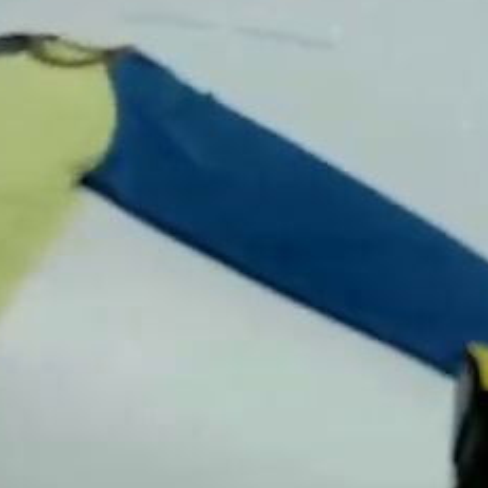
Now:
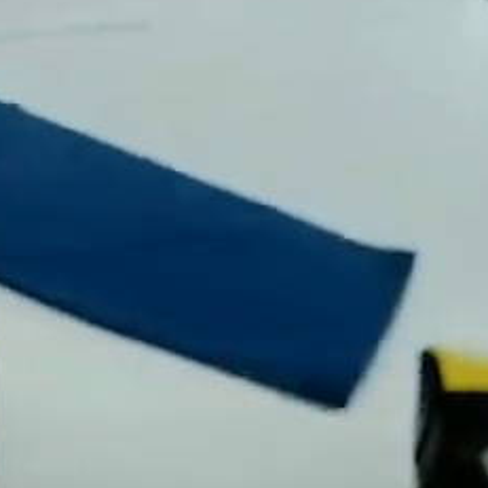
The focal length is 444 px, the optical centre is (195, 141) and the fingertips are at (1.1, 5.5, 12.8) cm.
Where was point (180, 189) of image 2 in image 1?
[375, 203]
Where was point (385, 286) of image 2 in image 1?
out of view
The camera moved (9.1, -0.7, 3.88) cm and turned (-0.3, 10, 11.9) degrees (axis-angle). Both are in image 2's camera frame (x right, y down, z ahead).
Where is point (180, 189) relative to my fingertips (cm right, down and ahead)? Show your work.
Same point in image 1: (375, 203)
Lens distortion: too large to triangulate
Depth by eye ~ 26.5 cm
Right of the camera = (x - centre x) * depth / focal length = (180 - 195) * 26.5 / 444 = -0.9 cm
Down from the camera = (y - centre y) * depth / focal length = (189 - 141) * 26.5 / 444 = 2.9 cm
From the fingertips = (right, down, depth) - fingertips = (-0.9, 2.9, 26.5) - (1.1, 5.5, 12.8) = (-2.0, -2.6, 13.7) cm
Between the fingers? no
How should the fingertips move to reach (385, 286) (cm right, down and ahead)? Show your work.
Same point in image 1: out of view, so can't triangulate
Depth by eye ~ 19.5 cm
Right of the camera ~ 9.3 cm
Down from the camera ~ 7.1 cm
From the fingertips = (right, down, depth) - fingertips = (9.3, 7.1, 19.5) - (1.1, 5.5, 12.8) = (8.2, 1.6, 6.7) cm
Between the fingers? no
